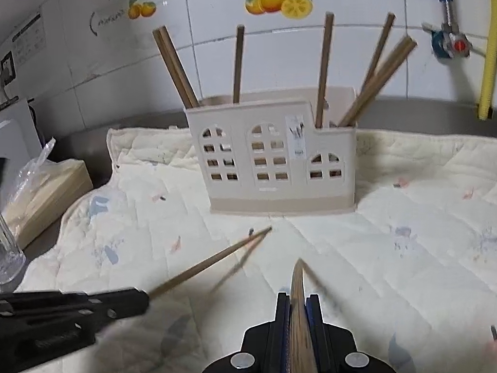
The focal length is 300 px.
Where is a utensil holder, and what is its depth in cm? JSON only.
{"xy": [266, 159], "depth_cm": 33.2}
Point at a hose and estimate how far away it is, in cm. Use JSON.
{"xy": [490, 45], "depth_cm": 29.8}
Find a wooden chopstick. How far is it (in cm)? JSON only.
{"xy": [220, 256], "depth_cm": 31.3}
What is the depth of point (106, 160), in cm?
54.4
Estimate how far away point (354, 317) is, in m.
0.24
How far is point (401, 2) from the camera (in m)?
0.31
